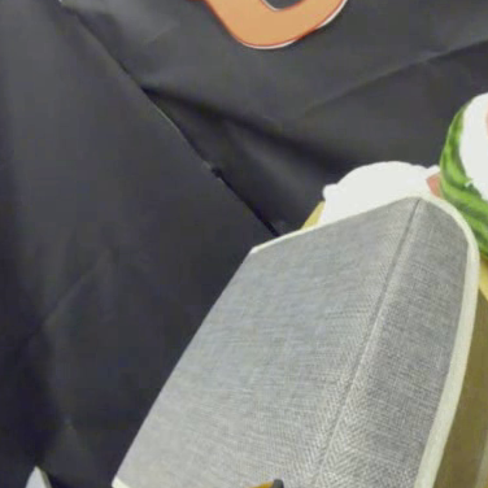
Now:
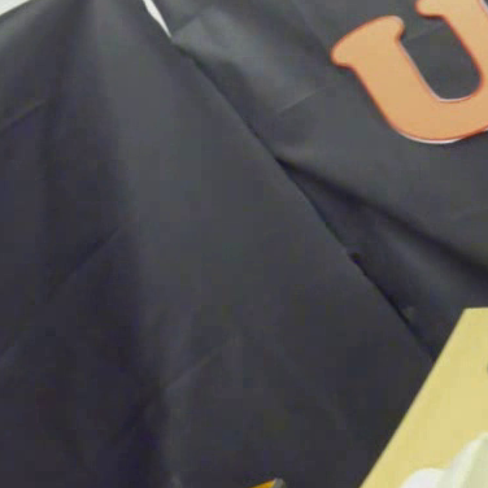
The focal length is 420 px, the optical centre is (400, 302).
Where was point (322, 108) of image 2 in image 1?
[179, 36]
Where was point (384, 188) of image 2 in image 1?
[234, 99]
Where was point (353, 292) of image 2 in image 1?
[217, 206]
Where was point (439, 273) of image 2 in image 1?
[295, 173]
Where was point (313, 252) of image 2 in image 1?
[175, 170]
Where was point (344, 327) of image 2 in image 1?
[209, 241]
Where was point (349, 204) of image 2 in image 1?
[207, 121]
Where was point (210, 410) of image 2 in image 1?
[86, 332]
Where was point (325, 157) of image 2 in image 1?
[182, 80]
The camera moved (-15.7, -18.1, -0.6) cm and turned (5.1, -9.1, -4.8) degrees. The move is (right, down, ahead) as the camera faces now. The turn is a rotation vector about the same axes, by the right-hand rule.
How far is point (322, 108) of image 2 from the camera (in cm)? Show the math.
In image 1: (179, 36)
Lens distortion: too large to triangulate
Depth by eye ~ 75.5 cm
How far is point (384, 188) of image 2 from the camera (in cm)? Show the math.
In image 1: (234, 99)
Lens distortion: too large to triangulate
Depth by eye ~ 82.8 cm
